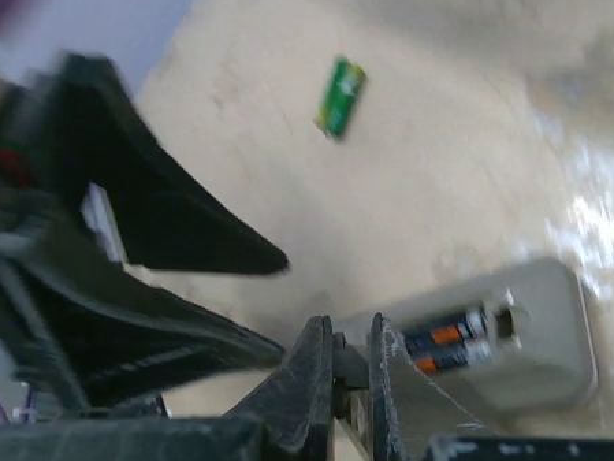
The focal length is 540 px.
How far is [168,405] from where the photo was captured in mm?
337

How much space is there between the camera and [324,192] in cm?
30.3

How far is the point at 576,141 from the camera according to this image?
0.645 feet

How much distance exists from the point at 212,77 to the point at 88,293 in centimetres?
35.8

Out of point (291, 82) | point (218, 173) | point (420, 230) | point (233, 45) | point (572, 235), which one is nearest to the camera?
point (572, 235)

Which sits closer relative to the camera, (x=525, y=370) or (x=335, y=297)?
(x=525, y=370)

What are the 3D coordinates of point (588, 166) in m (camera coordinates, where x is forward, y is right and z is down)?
(0.189, 0.103, -0.024)

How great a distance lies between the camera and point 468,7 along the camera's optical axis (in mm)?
273

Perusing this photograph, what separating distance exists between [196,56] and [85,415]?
410 mm

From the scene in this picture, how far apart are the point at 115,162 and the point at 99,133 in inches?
0.51

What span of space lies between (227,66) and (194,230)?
272mm

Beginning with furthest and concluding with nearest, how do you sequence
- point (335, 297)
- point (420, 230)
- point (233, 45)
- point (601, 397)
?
point (233, 45) > point (335, 297) > point (420, 230) > point (601, 397)

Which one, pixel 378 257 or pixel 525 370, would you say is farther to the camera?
pixel 378 257

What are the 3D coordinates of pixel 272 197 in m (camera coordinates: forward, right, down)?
(0.340, -0.021, -0.020)

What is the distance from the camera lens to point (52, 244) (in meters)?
0.16

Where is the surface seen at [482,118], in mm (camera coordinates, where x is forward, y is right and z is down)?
(237, 78, -50)

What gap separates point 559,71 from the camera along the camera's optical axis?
0.21 metres

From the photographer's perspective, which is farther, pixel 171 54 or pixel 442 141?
pixel 171 54

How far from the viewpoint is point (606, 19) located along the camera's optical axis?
0.682 feet

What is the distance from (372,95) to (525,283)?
16.9 centimetres

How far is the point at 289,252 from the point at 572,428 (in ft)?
0.59

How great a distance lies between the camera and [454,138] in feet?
0.80

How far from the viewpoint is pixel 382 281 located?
24.4 centimetres
